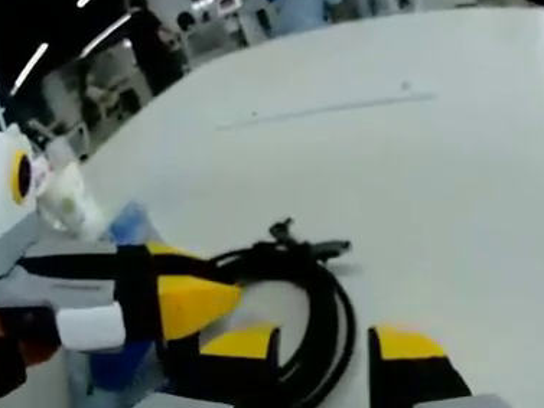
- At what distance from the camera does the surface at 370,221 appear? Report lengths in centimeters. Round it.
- The surface at 370,221 sits about 19 cm away.
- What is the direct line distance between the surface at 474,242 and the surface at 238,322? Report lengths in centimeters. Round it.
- Around 14 cm, point to point.
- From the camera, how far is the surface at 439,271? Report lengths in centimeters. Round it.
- The camera is 14 cm from the surface at 439,271.
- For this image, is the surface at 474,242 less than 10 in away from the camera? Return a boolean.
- True
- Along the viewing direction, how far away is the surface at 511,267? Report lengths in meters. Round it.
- Somewhere near 0.12 m.
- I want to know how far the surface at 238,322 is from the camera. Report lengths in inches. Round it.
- Around 7 in.
